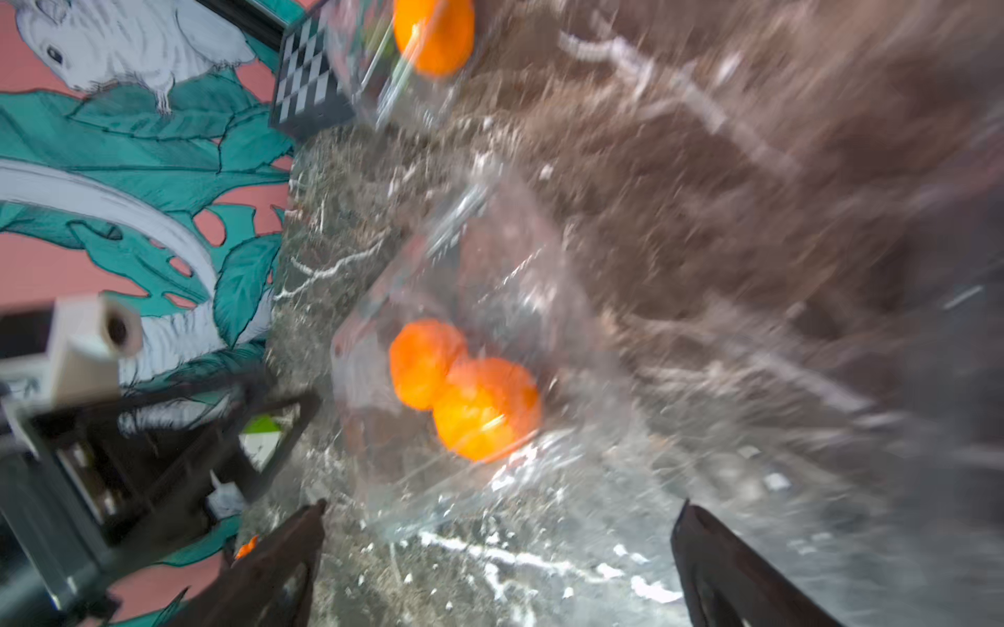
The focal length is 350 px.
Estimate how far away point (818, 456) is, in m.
0.13
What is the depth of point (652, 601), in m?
0.16
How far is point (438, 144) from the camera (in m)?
0.30
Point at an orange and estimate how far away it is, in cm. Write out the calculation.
Position in the image: (486, 410)
Edges: (433, 415), (540, 404)
Size in pixels = √((540 - 433)² + (415 - 404)²) = 108 px
Physical size ≈ 5.9 cm
Depth = focal length × physical size / size in pixels = 350 × 5.9 / 108 = 19.1 cm
